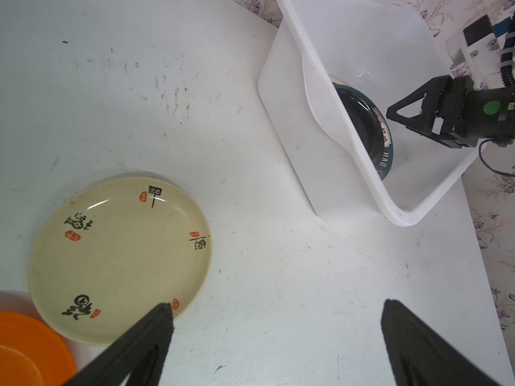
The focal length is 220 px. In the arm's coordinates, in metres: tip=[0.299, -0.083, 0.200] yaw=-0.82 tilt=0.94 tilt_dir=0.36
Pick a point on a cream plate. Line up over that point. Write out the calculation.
Cream plate: at (121, 253)
Going straight down, the gripper lands at: (202, 296)
Offset right in the image ~ -0.086 m
Offset up in the image ~ 0.041 m
Image right, in the arm's axes = (cos(yaw), sin(yaw)) = (cos(-0.82), sin(-0.82)) = (0.682, -0.731)
Image up, in the arm's axes = (-sin(yaw), cos(yaw)) = (0.731, 0.682)
Move = offset right * image right + offset up * image up = -0.086 * (0.682, -0.731) + 0.041 * (0.731, 0.682) = (-0.029, 0.091) m
New position = tip + move = (0.299, -0.083) + (-0.029, 0.091) = (0.270, 0.008) m
Length of the move = sqrt((-0.029)**2 + 0.091**2) = 0.096 m
Already lined up (within 0.02 m)? 0.096 >= 0.02, so no
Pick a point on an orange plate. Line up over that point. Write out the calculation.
Orange plate: at (23, 354)
Going straight down, the gripper lands at: (202, 296)
Offset right in the image ~ -0.135 m
Offset up in the image ~ -0.035 m
Image right, in the arm's axes = (cos(yaw), sin(yaw)) = (cos(-0.82), sin(-0.82)) = (0.682, -0.731)
Image up, in the arm's axes = (-sin(yaw), cos(yaw)) = (0.731, 0.682)
Move = offset right * image right + offset up * image up = -0.135 * (0.682, -0.731) + (-0.035) * (0.731, 0.682) = (-0.118, 0.075) m
New position = tip + move = (0.299, -0.083) + (-0.118, 0.075) = (0.181, -0.008) m
Length of the move = sqrt((-0.118)**2 + 0.075**2) = 0.140 m
Already lined up (within 0.02 m)? 0.140 >= 0.02, so no
